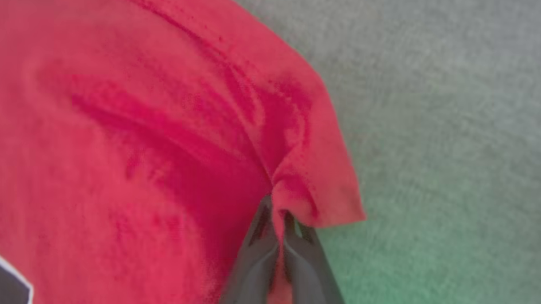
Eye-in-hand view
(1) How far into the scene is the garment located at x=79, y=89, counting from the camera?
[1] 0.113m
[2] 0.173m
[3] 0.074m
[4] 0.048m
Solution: 1
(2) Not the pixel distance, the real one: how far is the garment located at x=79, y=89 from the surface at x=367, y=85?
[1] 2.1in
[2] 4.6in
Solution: 2
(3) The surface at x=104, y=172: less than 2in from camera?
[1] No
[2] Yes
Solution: 1
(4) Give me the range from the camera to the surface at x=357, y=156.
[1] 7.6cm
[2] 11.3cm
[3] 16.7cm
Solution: 2
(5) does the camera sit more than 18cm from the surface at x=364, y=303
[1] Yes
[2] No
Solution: 2
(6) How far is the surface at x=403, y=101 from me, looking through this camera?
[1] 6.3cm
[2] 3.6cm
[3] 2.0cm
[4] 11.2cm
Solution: 4
